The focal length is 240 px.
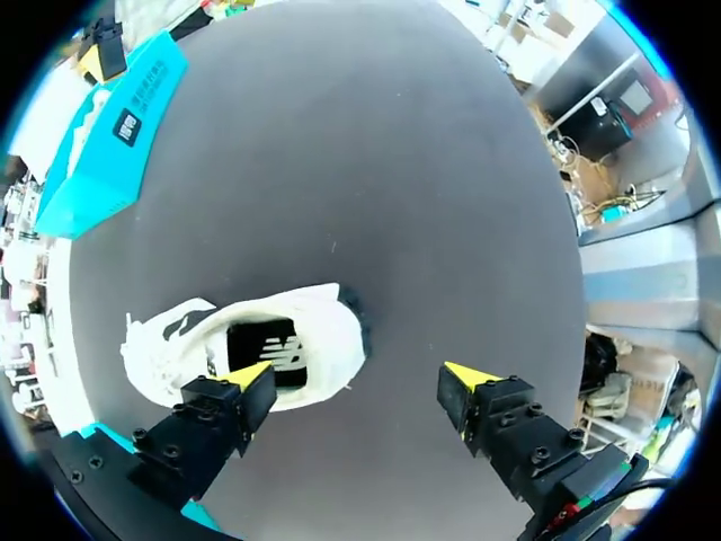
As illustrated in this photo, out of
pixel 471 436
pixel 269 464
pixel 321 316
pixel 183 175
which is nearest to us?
pixel 471 436

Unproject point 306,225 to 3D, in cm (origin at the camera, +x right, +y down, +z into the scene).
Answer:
(-5.2, -5.0, 23.1)

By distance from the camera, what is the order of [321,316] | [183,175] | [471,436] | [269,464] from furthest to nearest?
[183,175]
[269,464]
[321,316]
[471,436]

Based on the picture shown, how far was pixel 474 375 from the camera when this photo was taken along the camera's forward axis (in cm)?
8.3

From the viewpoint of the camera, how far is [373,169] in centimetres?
23.8

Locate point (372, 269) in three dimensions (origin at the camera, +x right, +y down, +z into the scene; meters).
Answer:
(0.013, -0.006, 0.229)

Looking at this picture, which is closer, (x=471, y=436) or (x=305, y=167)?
(x=471, y=436)

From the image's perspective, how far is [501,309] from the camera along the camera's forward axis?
228mm

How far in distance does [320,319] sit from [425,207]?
0.555ft

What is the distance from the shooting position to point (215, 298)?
223 mm

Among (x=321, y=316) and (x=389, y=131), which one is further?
(x=389, y=131)

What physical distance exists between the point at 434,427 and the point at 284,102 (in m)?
0.441

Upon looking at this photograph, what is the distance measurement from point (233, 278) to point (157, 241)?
0.141m

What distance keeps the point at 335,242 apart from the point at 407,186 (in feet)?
0.320

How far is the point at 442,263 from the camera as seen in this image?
0.758 feet

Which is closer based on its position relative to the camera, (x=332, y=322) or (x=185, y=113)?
(x=332, y=322)

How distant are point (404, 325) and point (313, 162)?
0.196 meters

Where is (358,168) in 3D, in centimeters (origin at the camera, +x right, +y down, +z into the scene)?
(0.0, -11.5, 23.8)

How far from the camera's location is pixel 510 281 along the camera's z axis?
0.758 ft

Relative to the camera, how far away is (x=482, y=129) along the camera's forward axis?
9.74 inches

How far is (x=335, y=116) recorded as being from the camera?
244 millimetres

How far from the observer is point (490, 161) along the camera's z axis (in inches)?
9.56

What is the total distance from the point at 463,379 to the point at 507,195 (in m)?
0.254
